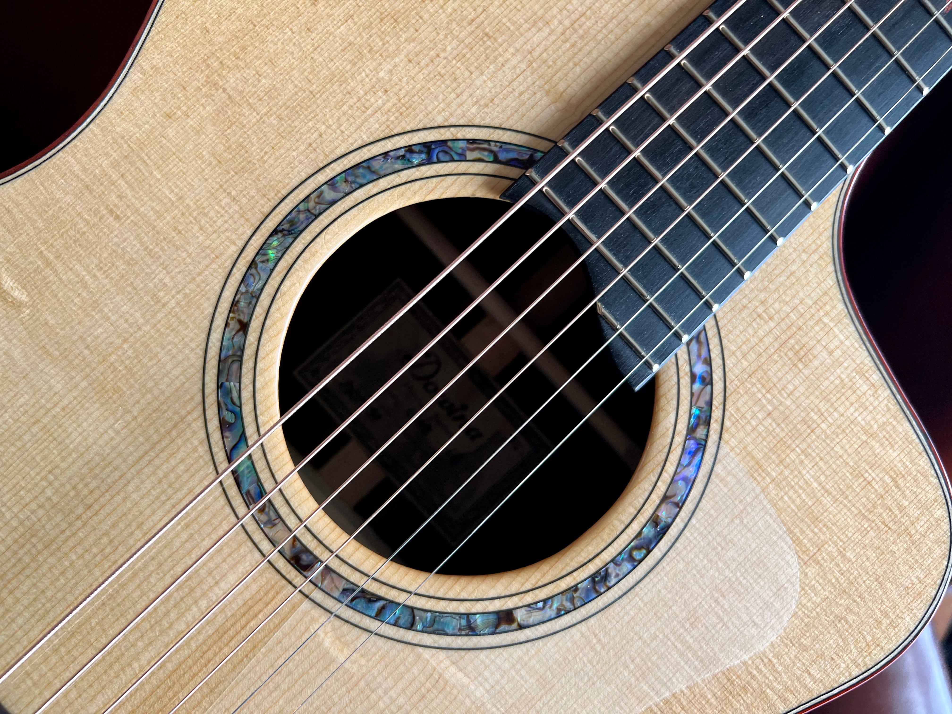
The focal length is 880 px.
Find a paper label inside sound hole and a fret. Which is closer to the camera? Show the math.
Paper label inside sound hole: pixel (429, 421), depth ≈ 25.6 cm
Fret: pixel (665, 203), depth ≈ 21.9 cm
Compare the depths: 21.9 < 25.6
Closer: fret
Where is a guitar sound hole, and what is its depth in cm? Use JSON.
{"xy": [487, 435], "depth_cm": 26.0}
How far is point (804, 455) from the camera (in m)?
0.23
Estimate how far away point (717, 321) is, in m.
0.23
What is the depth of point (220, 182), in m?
0.21
